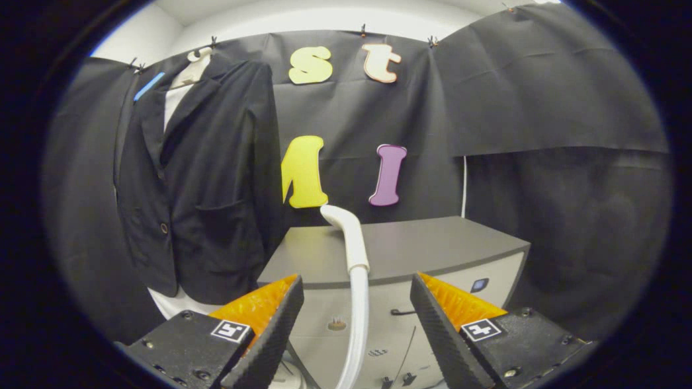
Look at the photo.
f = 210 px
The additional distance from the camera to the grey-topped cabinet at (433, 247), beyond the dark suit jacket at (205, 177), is 59 mm.
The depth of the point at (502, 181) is 677 mm.
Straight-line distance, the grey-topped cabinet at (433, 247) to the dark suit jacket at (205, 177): 487 mm.
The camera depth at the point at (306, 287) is 287 mm.
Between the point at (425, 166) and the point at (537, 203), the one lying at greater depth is the point at (425, 166).
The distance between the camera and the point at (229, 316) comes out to 76 mm.
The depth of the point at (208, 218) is 331 mm.
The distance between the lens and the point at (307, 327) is 290 mm.
